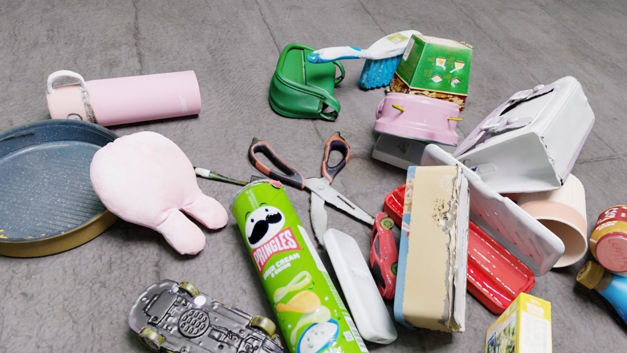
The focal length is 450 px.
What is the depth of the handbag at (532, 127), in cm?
62.6
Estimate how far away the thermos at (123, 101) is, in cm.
63.8
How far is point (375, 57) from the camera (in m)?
0.731
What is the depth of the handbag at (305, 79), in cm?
74.2
